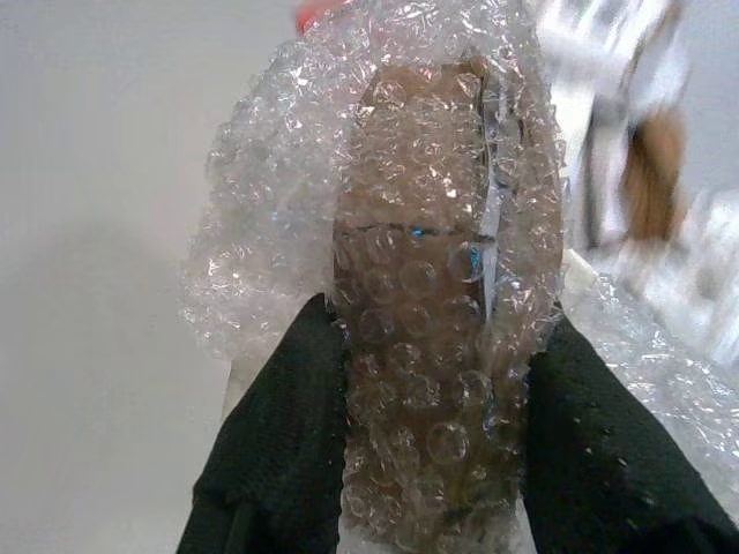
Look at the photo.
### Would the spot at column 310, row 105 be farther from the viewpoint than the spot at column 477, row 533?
Yep

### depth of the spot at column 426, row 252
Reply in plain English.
The camera is 0.076 metres from the spot at column 426, row 252.

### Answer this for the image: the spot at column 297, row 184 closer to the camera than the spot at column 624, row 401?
Nope

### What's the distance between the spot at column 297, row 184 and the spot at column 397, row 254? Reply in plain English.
Estimated: 0.035 metres.

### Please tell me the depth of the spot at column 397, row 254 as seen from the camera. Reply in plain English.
That's 0.078 metres.

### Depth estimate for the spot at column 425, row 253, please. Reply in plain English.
Close to 0.076 metres.

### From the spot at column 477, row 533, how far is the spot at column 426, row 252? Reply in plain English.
Close to 0.048 metres.

